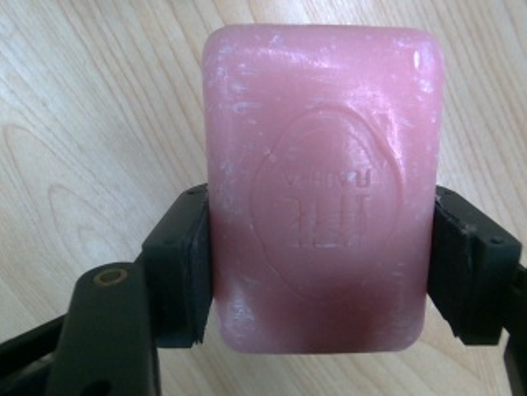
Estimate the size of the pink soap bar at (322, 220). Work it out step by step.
Actual size ≈ 6.8 cm
Endpoints: (322, 27), (322, 352)
Apparent size = 352 - 27 = 325 px
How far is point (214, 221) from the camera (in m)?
0.076
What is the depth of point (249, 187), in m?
0.071
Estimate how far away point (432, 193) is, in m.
0.076
